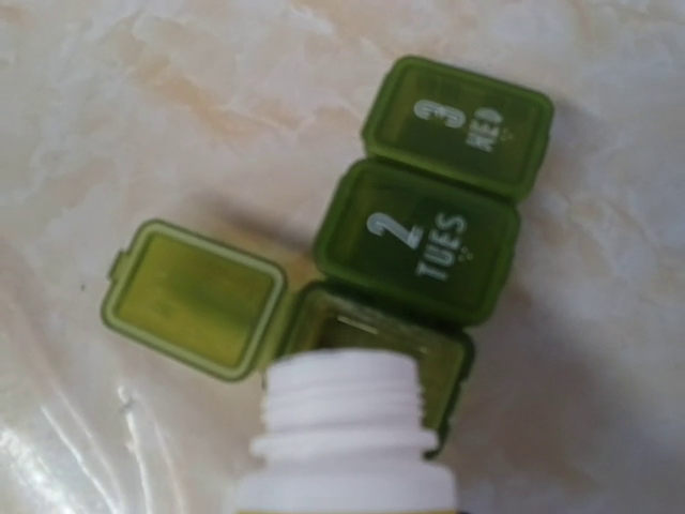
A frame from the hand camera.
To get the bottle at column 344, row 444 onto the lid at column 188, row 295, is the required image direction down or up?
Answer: up
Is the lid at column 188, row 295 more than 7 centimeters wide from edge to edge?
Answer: no
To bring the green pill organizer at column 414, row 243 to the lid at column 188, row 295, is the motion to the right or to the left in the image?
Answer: left
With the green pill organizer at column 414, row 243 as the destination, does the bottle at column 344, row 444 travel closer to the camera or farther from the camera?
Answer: farther
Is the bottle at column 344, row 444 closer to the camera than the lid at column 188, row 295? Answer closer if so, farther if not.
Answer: closer
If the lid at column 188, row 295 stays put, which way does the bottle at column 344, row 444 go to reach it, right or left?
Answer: left
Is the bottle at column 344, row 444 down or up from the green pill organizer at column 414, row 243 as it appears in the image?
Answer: down
